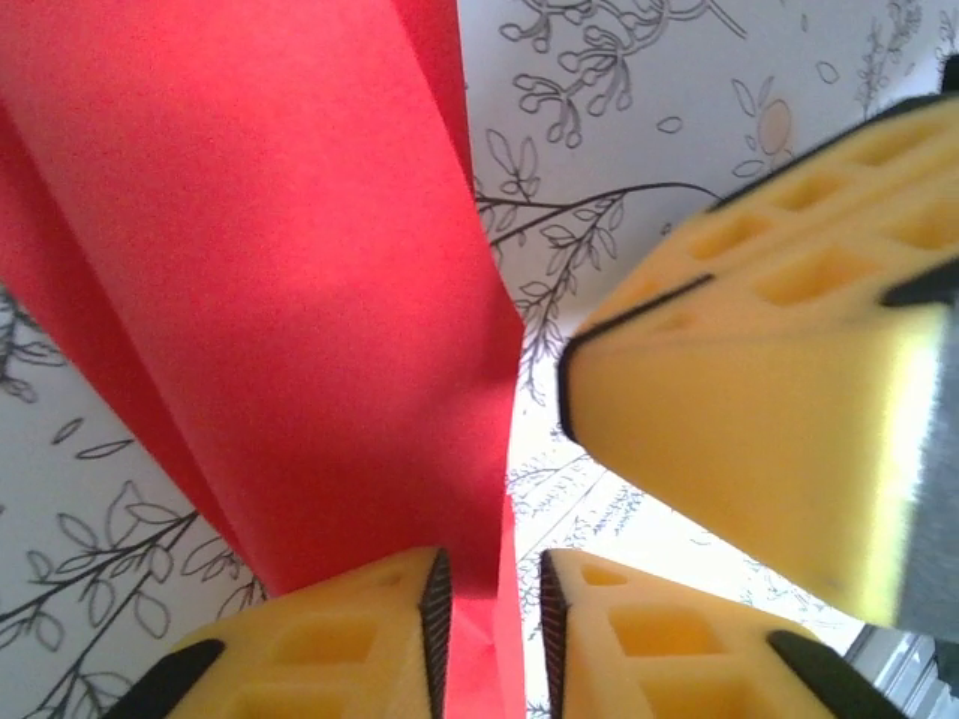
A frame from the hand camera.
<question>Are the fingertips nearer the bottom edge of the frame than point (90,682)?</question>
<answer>No.</answer>
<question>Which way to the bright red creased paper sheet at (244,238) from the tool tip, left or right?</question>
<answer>That's left.</answer>
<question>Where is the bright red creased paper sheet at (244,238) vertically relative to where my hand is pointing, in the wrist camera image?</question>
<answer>Roughly 5.4 centimeters up.</answer>
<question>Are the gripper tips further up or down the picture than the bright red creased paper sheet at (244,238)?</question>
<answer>In the picture, the gripper tips appear further down.</answer>
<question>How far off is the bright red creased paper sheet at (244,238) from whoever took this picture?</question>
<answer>About 7.0 centimeters from the camera.</answer>
